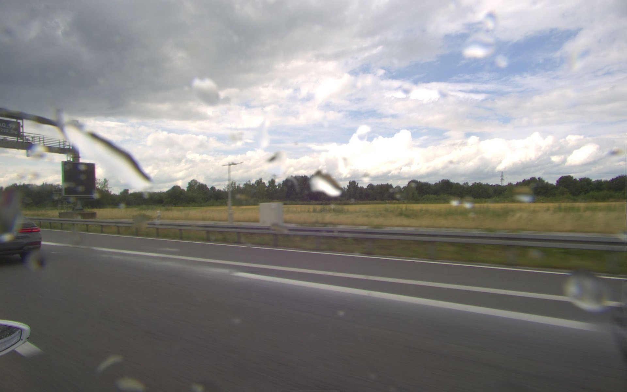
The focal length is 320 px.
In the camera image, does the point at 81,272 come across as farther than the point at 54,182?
No

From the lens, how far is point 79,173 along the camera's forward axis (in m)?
29.7

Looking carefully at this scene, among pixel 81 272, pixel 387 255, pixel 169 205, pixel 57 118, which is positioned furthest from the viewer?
pixel 169 205

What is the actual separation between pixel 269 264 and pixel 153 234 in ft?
41.6

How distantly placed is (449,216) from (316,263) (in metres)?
27.4

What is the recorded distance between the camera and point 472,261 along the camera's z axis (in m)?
9.17

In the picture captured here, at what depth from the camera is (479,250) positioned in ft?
36.4

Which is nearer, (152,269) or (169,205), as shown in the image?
(152,269)

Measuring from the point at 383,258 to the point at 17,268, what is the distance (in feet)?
31.2

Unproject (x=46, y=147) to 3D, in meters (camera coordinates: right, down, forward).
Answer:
(-23.31, -4.58, 27.96)

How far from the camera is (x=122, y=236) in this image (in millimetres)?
16930

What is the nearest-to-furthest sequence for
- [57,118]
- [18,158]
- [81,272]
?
[81,272]
[18,158]
[57,118]

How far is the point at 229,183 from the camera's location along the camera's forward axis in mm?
19549

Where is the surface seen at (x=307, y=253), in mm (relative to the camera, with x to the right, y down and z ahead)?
(-211, 1624, 10468)

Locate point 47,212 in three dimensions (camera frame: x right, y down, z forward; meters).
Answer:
(-7.18, 0.28, 8.63)

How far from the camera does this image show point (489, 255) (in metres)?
10.6

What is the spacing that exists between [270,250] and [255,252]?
53 centimetres

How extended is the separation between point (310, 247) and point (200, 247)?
4.14 metres

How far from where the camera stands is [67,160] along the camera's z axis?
94.9ft

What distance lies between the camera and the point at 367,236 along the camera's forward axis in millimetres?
10459

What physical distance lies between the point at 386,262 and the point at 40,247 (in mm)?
9191

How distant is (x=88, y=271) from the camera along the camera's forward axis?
759cm

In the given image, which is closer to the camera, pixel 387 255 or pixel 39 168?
pixel 387 255
